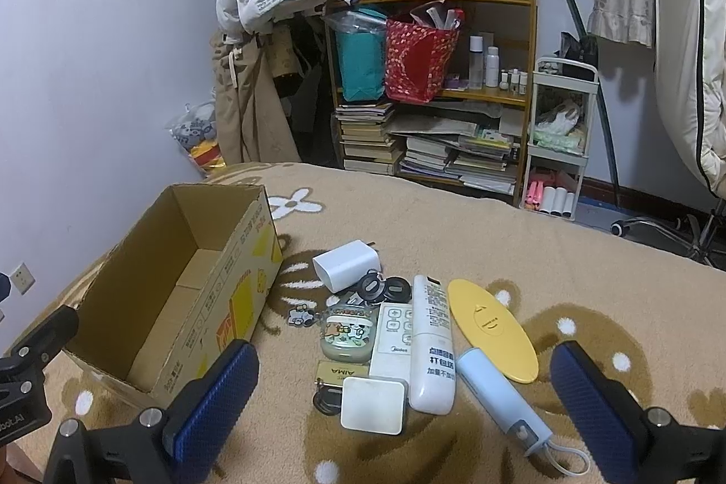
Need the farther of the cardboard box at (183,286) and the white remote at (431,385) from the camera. The cardboard box.
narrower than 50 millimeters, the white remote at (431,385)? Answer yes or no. Yes.
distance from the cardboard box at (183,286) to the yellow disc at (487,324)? 368 millimeters.
